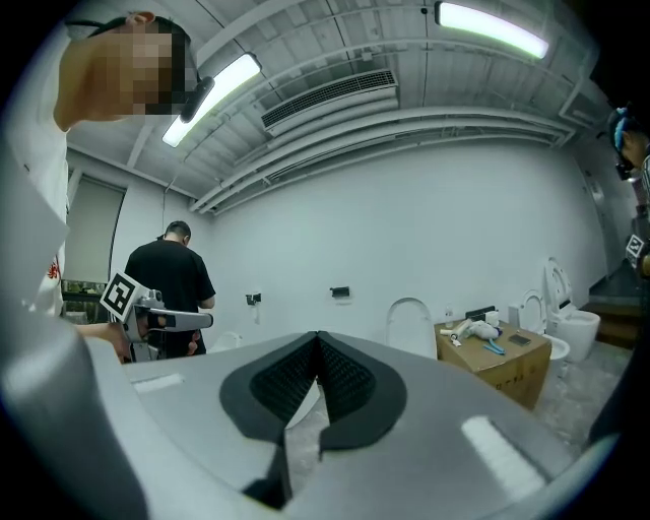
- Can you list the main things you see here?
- People, toilets, a cardboard box, ceiling lights, a window and gripper jaws.
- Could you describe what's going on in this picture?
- A wide-angle view past a gripper's dark jaws shows a white-walled room with several toilets along the wall and a cardboard box with assorted items on top. A person in a black T-shirt stands with their back to the camera, while another person is close by on the left and a third is partly visible at the right edge. Long bright lights and exposed pipes run across the ceiling.
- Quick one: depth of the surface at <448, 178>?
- 1.18m
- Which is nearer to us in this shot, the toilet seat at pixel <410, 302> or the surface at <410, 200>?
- The toilet seat at pixel <410, 302>
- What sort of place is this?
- It is an indoor room with plain white walls, an exposed ceiling and several toilets set out along the wall.
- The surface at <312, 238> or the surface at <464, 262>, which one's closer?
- The surface at <464, 262>
